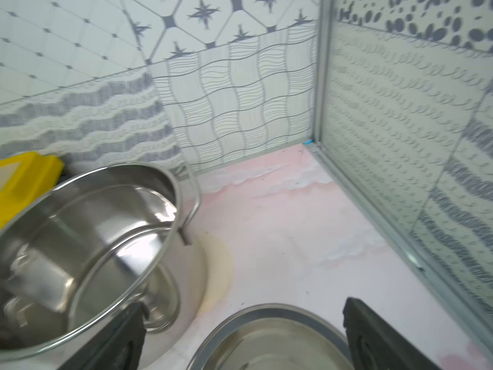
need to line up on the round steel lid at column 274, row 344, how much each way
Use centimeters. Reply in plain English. Correction is 4.2 cm to the right and 22.0 cm down.
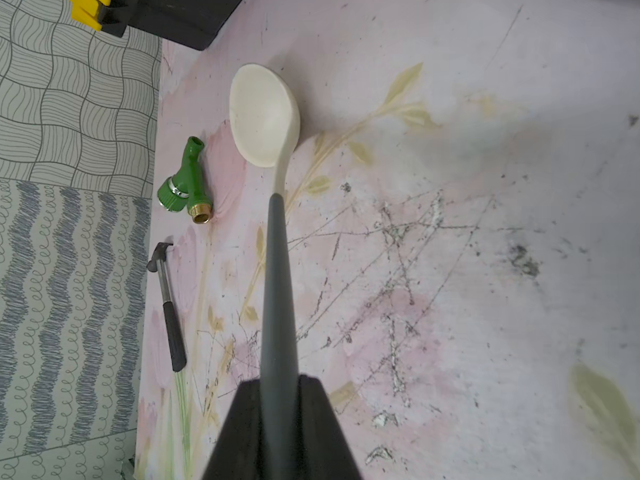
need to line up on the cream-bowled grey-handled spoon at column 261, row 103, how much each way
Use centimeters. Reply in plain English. Correction is 1.4 cm to the left and 2.2 cm up.
